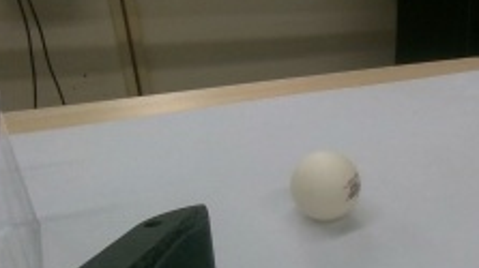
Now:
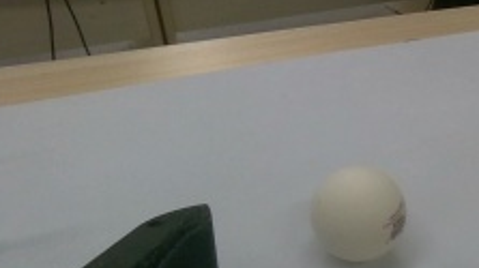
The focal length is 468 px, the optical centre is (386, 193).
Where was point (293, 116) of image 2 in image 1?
[273, 136]
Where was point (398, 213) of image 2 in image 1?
[354, 180]
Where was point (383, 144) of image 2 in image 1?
[344, 153]
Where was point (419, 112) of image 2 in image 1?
[373, 132]
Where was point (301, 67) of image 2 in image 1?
[278, 104]
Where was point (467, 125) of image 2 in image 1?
[410, 140]
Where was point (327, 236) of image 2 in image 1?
[302, 199]
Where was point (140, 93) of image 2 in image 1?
[150, 122]
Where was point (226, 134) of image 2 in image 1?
[221, 147]
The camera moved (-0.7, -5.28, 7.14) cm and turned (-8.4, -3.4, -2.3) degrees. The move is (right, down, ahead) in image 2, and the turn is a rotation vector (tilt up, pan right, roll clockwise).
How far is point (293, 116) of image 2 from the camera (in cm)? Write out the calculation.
In image 1: (273, 136)
Lens distortion: small
With the camera's turn undone = (273, 136) rotated by (8.4, 3.4, 2.3) degrees = (303, 62)
Disparity in y = 62 - 116 = -54 px
Pixels from centre = 62 - 193 = -131 px
Depth = (focal length * move down - pixels from centre * move ahead) / disparity = (468 * (-5.28) - (-131) * 7.14) / (-54) = (-2471.04 - (-935.34)) / (-54) = -1535.7 / (-54) = 28.4 cm
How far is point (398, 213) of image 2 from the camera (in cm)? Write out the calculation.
In image 1: (354, 180)
Lens distortion: small
With the camera's turn undone = (354, 180) rotated by (8.4, 3.4, 2.3) degrees = (384, 110)
Disparity in y = 110 - 213 = -103 px
Pixels from centre = 110 - 193 = -83 px
Depth = (focal length * move down - pixels from centre * move ahead) / disparity = (468 * (-5.28) - (-83) * 7.14) / (-103) = (-2471.04 - (-592.62)) / (-103) = -1878.42 / (-103) = 18.2 cm
